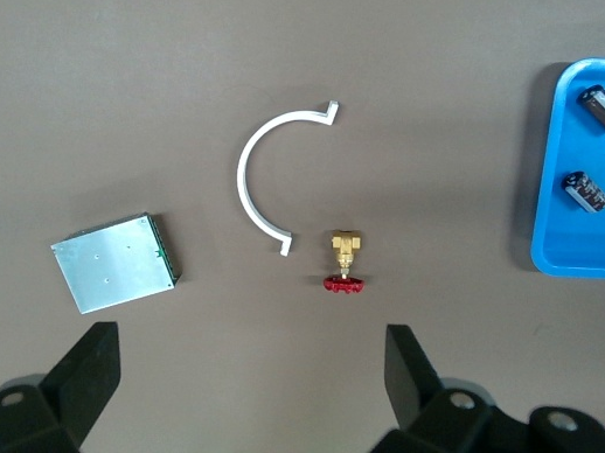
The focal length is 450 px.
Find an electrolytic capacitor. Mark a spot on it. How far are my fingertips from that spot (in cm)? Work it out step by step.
Where the fingertips would meet: at (252, 348), depth ≈ 16.4 cm
Electrolytic capacitor: at (584, 190), depth ≈ 53.7 cm
Forward = object depth − fingertip depth = 53.7 − 16.4 = 37.3 cm
Right of the fingertips ≈ 37.4 cm
Down from the fingertips ≈ -4.7 cm
Total distance = √(forward² + right² + down²) = √(37.3² + 37.4² + (-4.7)²) = 53.0 cm
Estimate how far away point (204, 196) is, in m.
0.580
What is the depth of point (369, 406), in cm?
63.4
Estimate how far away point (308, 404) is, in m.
0.636
